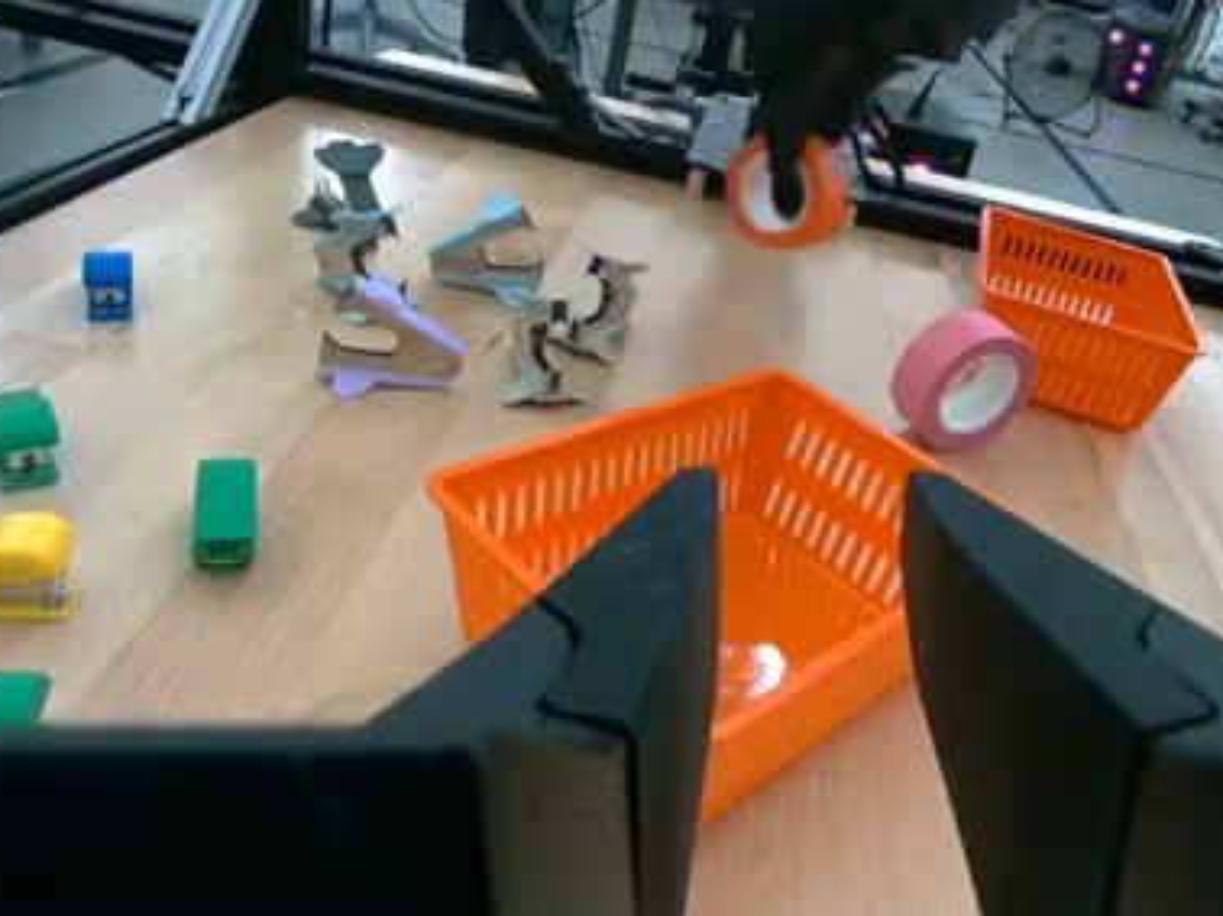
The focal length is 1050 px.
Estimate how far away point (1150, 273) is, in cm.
60.5
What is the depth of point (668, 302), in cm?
55.4
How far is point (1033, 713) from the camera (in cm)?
7.1
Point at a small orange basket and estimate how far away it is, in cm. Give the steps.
Pixel: (1121, 344)
Opposite edges: (977, 294), (1194, 359)
Apparent size = sqrt((1194 - 977)^2 + (359 - 294)^2) = 227 px
True size: about 10.8 cm
Distance = focal length * true size / apparent size = 1050 * 10.8 / 227 = 50.0 cm
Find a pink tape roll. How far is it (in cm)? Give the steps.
Pixel: (969, 360)
Opposite edges: (914, 428), (1012, 330)
Apparent size = sqrt((1012 - 914)^2 + (428 - 330)^2) = 139 px
True size: about 6.0 cm
Distance = focal length * true size / apparent size = 1050 * 6.0 / 139 = 45.3 cm
